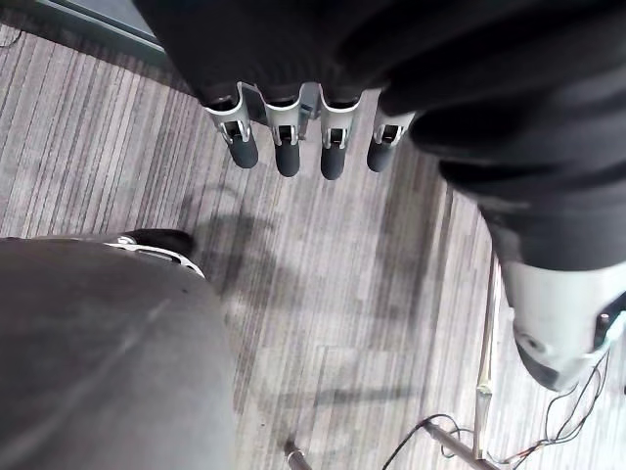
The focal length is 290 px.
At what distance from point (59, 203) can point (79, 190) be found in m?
0.035

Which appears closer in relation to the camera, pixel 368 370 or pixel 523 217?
pixel 523 217

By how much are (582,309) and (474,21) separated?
0.285ft

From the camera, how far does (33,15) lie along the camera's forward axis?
1.430 ft

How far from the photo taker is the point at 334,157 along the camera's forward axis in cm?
16.4

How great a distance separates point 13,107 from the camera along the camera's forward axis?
0.454m

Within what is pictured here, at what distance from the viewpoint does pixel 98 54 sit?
0.498 m

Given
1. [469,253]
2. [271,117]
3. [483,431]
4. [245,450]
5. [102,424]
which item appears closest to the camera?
[102,424]

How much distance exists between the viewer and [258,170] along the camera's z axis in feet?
2.013

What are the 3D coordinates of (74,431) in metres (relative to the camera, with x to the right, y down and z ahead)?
(-0.076, 0.058, 0.091)

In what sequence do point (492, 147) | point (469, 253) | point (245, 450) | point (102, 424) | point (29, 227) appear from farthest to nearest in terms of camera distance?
point (469, 253)
point (245, 450)
point (29, 227)
point (102, 424)
point (492, 147)

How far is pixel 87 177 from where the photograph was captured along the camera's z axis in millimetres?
496

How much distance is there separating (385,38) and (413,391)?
2.858ft

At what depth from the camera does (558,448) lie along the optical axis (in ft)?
3.391

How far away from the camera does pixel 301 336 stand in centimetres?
65.8

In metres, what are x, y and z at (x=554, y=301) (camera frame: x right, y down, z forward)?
(0.071, 0.017, 0.091)

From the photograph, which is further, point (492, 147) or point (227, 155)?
point (227, 155)

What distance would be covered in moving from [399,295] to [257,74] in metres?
0.737

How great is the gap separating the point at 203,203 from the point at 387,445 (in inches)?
28.64

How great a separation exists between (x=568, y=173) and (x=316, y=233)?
61.0 cm

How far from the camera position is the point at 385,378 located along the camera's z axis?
29.52 inches

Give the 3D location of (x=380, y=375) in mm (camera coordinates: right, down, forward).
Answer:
(146, 328, 743)
